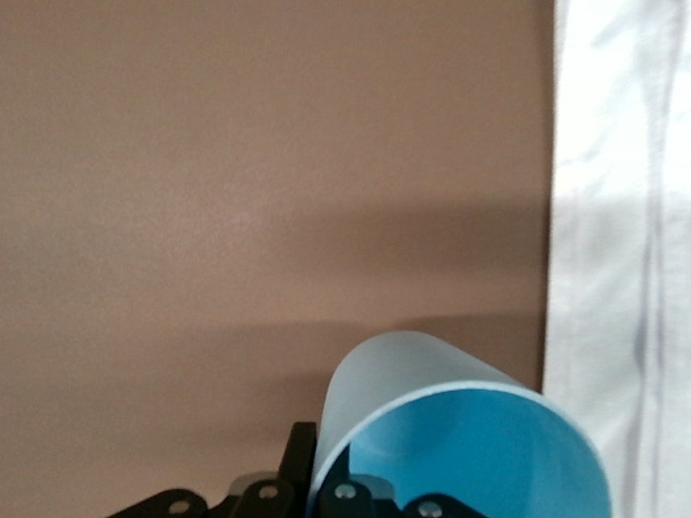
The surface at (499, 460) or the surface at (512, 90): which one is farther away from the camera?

the surface at (512, 90)

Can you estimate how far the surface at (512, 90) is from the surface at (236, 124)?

119 mm

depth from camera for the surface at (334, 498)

114 mm

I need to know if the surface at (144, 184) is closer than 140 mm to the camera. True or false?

false

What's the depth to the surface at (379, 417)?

213 mm

